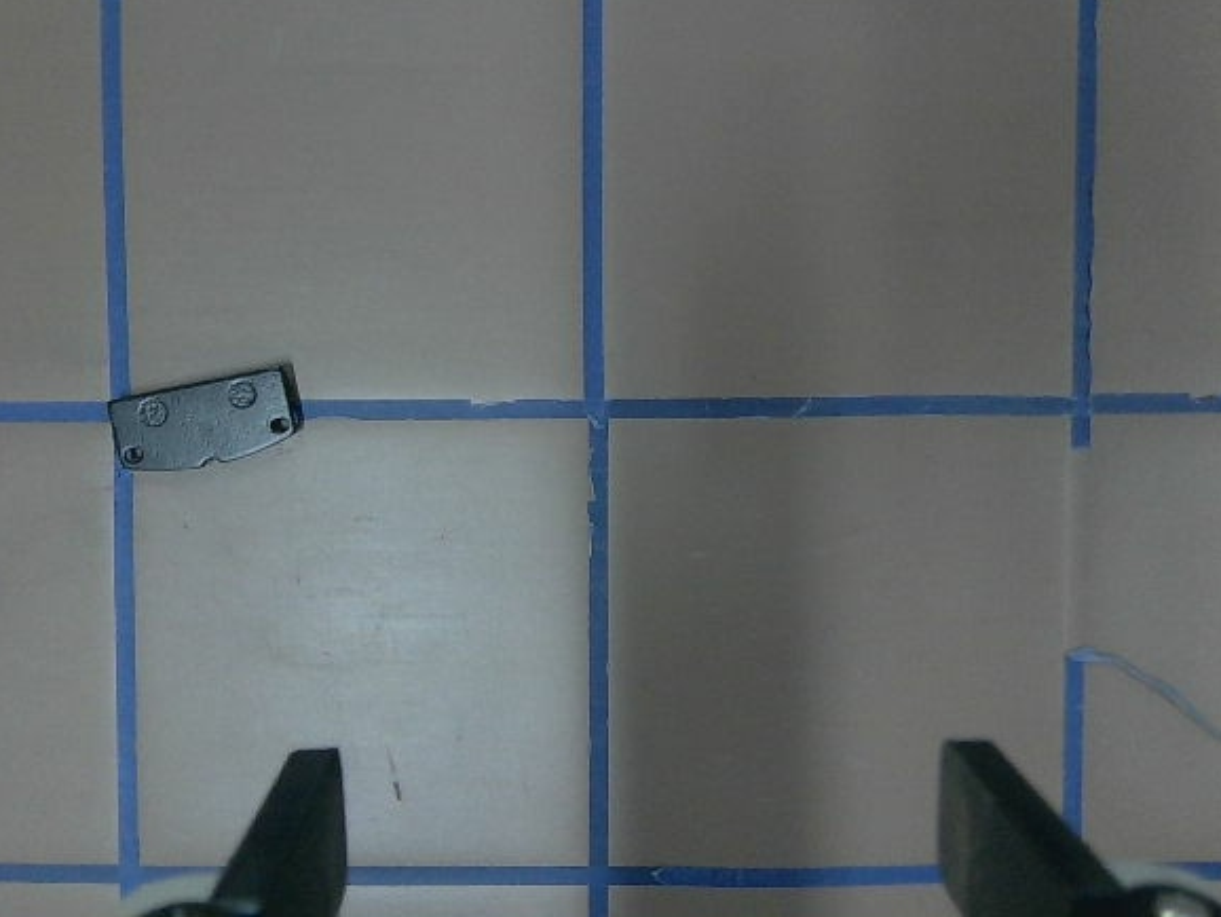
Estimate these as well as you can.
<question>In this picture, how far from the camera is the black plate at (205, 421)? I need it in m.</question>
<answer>0.485 m</answer>
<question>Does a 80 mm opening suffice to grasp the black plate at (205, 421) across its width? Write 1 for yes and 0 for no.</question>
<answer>1</answer>
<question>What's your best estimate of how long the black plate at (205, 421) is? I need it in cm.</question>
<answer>9.4 cm</answer>
